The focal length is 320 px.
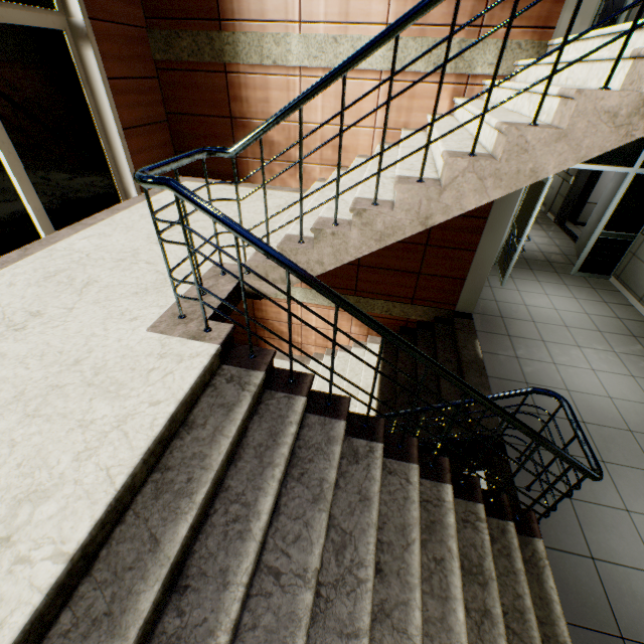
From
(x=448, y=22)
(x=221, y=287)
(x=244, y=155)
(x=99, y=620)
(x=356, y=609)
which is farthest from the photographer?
(x=244, y=155)

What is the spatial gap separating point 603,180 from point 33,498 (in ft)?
38.3

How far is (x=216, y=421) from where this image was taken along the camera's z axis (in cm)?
185

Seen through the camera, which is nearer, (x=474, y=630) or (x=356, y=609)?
(x=356, y=609)

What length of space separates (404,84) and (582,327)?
4.64 meters

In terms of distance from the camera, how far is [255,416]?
209cm

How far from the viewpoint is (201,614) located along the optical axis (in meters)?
1.33

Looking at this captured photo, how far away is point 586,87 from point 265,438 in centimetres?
303

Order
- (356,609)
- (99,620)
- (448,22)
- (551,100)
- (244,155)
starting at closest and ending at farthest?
1. (99,620)
2. (356,609)
3. (551,100)
4. (448,22)
5. (244,155)

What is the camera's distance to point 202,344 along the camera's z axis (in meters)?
2.09

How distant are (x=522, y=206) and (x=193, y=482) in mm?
6875

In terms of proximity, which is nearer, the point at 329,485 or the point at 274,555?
the point at 274,555

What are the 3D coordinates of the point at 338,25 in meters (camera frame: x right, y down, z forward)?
(0.19, -3.39, 3.68)

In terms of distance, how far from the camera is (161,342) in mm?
2094

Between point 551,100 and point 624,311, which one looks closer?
point 551,100

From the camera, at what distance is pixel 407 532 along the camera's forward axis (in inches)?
81.0

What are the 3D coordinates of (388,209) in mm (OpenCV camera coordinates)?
(454, -762, 2186)

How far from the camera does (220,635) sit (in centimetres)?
128

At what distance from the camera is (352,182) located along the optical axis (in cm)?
332

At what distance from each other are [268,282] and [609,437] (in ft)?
14.2

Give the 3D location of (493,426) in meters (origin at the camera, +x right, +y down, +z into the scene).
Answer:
(1.99, 1.21, 3.74)

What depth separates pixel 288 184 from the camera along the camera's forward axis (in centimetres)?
488

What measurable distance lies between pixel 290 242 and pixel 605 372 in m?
4.82
